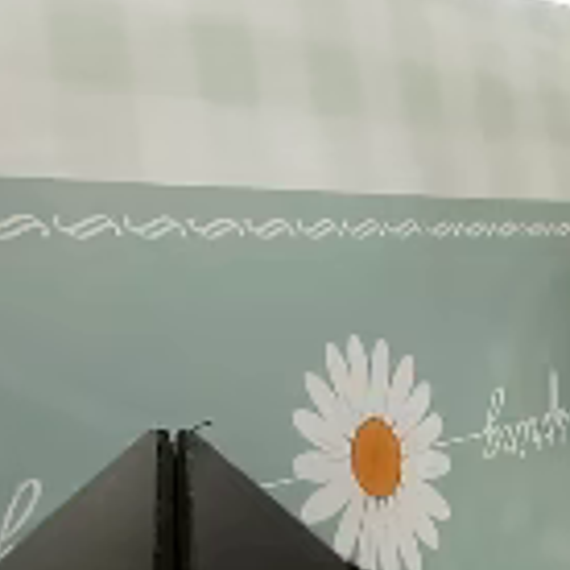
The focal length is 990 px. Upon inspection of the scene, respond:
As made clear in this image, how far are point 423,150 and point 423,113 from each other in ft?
0.073

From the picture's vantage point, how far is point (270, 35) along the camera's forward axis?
47.6 centimetres

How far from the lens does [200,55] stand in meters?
0.438

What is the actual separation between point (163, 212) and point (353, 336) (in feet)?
0.403

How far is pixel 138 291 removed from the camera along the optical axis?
0.388m

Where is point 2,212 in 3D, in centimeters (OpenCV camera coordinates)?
(-10.1, -2.6, 34.9)

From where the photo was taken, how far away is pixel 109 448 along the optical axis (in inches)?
14.32

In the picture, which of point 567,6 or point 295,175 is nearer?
point 295,175

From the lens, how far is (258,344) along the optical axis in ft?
1.416

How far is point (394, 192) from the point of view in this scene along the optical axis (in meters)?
0.524

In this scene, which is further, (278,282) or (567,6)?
(567,6)

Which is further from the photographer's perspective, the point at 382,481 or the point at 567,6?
the point at 567,6

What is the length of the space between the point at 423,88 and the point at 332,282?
0.148 metres

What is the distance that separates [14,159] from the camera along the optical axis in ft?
1.171

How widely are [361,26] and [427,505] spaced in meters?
0.248

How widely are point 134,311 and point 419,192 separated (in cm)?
21.1

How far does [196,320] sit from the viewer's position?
407mm

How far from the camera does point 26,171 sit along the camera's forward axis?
36.0cm

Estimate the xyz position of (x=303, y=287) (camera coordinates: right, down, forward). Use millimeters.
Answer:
(8, 1, 459)

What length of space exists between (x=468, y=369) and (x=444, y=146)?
125 millimetres

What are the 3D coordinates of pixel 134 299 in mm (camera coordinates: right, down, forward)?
(-59, 6, 386)
